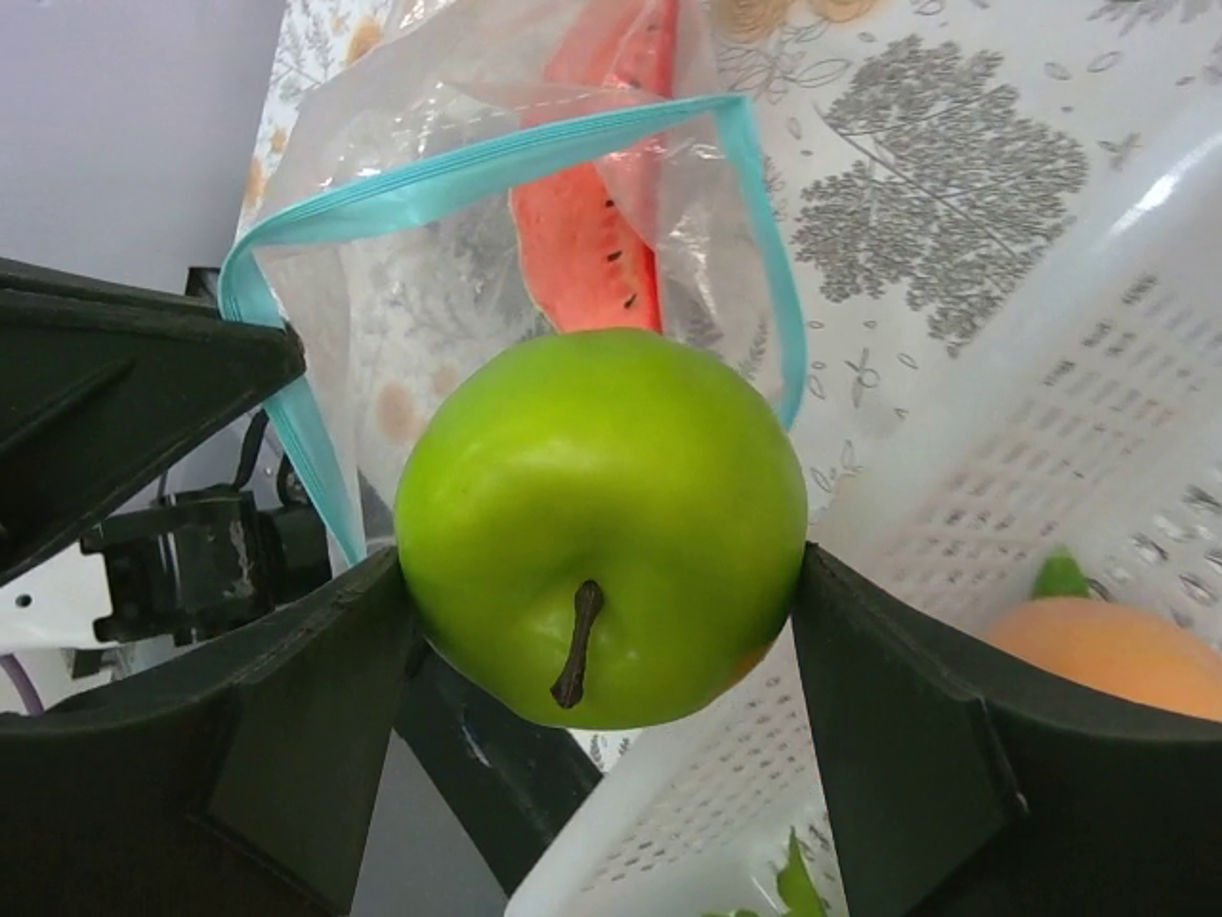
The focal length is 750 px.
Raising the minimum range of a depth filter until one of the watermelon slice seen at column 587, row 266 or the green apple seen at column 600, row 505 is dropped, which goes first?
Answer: the green apple
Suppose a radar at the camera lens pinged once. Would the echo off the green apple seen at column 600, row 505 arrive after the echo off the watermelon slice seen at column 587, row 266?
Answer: no
